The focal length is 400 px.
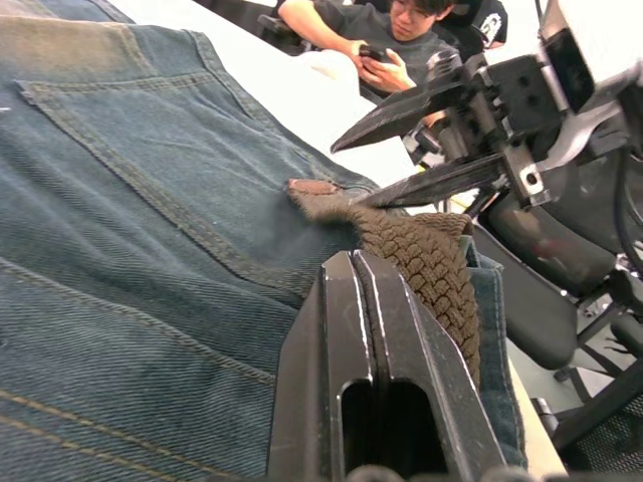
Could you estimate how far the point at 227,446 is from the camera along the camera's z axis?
0.111 meters

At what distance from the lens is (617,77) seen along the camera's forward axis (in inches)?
5.96

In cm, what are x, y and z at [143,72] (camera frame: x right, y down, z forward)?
(-11.9, -11.3, 26.3)

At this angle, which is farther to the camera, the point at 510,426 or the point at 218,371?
the point at 510,426

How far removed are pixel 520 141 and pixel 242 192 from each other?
0.477 feet

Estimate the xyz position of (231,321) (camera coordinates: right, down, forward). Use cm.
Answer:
(-3.2, 2.8, 14.1)

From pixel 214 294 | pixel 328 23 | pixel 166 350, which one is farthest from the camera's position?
pixel 328 23

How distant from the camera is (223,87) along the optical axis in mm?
318

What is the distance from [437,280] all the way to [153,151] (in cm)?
16.8

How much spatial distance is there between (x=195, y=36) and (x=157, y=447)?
32.0 cm

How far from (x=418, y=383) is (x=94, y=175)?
0.549 feet

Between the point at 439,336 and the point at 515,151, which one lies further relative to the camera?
the point at 515,151

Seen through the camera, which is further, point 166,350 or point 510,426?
point 510,426

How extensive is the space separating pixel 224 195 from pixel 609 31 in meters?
0.182

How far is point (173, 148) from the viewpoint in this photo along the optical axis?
0.225 metres

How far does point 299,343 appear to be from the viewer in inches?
2.58

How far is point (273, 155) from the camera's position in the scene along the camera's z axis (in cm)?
28.4

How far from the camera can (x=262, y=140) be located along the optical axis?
29.1 cm

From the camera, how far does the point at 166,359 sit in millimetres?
120

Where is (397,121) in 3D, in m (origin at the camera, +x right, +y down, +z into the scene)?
(0.038, -0.060, 0.197)

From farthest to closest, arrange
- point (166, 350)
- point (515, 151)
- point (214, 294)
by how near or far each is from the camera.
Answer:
point (515, 151) → point (214, 294) → point (166, 350)

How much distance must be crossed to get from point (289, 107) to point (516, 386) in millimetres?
306

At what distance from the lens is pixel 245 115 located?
312 mm
